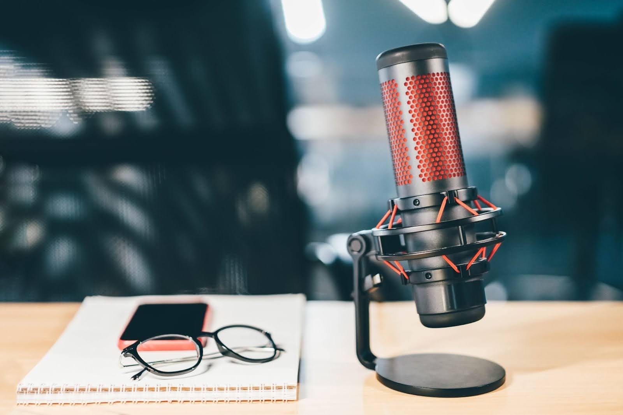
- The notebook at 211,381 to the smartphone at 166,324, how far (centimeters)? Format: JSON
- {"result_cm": 11.0}
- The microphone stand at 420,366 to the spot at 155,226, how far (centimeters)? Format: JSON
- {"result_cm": 33.5}
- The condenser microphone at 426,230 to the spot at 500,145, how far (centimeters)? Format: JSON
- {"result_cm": 28.1}
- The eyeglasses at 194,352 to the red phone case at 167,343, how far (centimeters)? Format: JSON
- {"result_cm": 2.2}
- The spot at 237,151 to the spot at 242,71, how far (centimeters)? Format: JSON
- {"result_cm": 7.9}
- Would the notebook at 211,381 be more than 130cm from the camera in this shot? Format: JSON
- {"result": false}
